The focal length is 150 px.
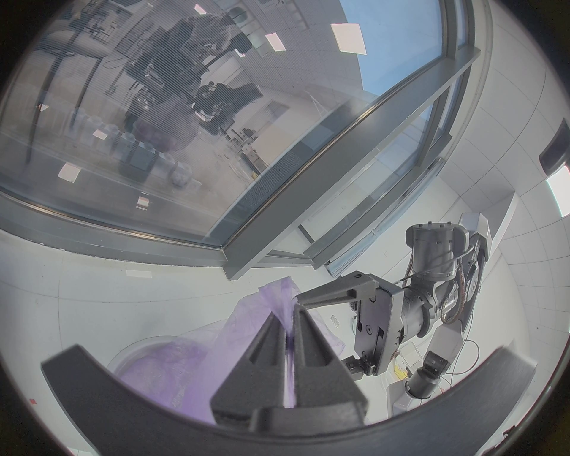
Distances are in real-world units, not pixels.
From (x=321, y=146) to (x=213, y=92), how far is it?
1.557 feet

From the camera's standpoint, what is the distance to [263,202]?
67.1 centimetres

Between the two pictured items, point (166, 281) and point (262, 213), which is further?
point (262, 213)

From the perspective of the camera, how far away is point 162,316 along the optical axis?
36.1 centimetres

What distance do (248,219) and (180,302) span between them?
0.438 metres

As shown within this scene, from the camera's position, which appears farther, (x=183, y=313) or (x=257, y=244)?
(x=257, y=244)

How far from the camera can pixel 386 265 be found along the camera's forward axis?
2359 mm

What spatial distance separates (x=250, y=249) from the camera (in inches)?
26.12

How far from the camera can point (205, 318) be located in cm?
48.6

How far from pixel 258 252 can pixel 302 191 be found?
0.312 metres

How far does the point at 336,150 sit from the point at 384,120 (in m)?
0.258

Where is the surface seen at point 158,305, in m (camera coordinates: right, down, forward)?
(-0.400, 0.245, 0.378)

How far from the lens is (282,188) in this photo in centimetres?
65.4

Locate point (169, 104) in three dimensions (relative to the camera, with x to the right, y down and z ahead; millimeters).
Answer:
(-256, -276, 234)

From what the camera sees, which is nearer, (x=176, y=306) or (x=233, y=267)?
(x=176, y=306)

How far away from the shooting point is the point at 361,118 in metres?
0.549

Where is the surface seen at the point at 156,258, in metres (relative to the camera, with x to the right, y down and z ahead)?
(-0.445, 0.104, 0.440)

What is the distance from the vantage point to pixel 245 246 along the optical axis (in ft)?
2.218

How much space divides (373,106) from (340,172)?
39.1cm

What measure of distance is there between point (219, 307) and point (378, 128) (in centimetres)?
99.8

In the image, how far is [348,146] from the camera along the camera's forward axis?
0.560 metres
